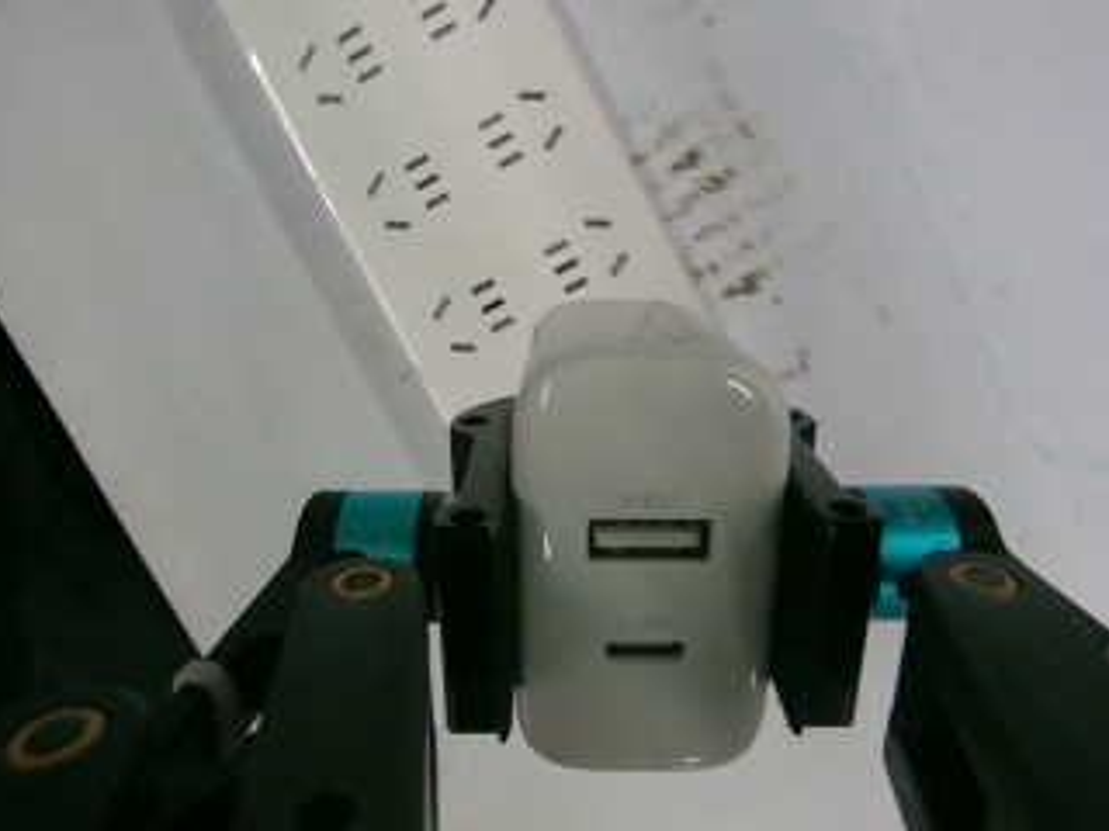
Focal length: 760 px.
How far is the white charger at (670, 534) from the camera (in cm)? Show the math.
Physical size ≈ 3.0 cm
Endpoints: (518, 534), (778, 534)
Apparent size = 778 - 518 = 260 px
Depth = focal length * physical size / apparent size = 760 * 3.0 / 260 = 8.8 cm
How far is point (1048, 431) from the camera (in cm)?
25.8
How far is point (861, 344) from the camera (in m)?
0.257
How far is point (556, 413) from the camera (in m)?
0.082
